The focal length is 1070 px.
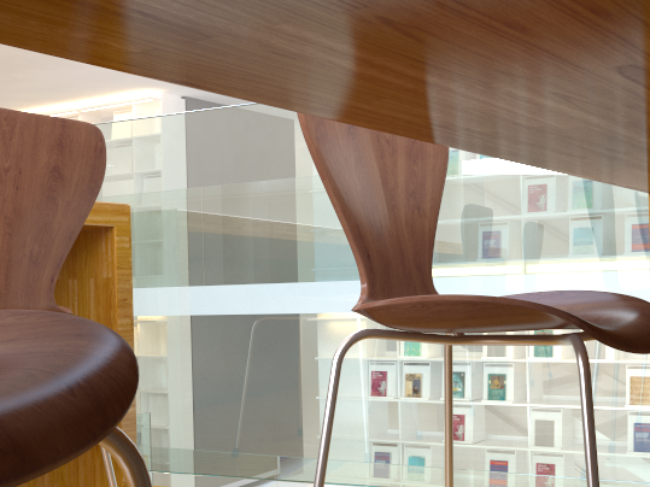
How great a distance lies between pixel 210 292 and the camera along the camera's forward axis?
2.22 meters

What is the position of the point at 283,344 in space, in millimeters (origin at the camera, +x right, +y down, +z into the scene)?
(-82, 202, 2137)

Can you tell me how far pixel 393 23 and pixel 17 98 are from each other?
9995 mm

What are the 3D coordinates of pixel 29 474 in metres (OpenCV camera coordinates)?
(-0.12, 0.09, 0.42)

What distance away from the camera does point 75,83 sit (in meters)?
9.50

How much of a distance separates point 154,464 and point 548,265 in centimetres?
95

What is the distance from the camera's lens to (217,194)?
2219mm

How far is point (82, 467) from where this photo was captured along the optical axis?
2208 millimetres

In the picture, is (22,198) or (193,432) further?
(193,432)

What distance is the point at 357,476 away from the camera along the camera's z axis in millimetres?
2054

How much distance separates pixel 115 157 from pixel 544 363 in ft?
3.41

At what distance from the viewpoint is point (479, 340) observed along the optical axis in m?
1.29

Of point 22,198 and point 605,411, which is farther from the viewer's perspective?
point 605,411

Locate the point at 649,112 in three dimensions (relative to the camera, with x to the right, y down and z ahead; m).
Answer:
(0.28, -0.11, 0.94)

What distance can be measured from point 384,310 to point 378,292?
0.42 feet

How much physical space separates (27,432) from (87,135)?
1317 mm

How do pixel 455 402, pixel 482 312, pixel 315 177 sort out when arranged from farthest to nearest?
1. pixel 315 177
2. pixel 455 402
3. pixel 482 312

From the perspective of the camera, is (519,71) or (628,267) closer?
(519,71)

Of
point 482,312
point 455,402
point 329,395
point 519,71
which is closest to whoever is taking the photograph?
point 519,71

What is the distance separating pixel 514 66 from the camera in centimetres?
73

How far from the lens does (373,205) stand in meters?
1.35

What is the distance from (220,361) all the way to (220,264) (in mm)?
200

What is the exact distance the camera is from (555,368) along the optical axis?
1.89m
